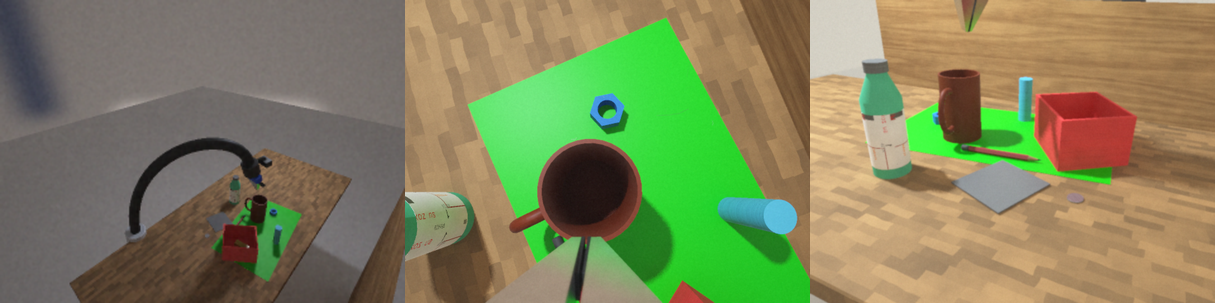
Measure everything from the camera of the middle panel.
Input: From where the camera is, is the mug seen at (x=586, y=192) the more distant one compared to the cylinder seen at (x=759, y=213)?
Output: yes
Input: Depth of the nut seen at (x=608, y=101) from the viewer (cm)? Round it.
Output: That's 30 cm.
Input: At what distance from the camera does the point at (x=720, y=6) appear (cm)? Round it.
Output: About 33 cm from the camera.
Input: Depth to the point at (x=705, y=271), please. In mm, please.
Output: That's 290 mm.
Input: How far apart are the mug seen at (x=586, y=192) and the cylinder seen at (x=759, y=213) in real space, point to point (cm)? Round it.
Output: Looks like 16 cm.
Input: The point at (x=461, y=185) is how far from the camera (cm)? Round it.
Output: I'd estimate 29 cm.
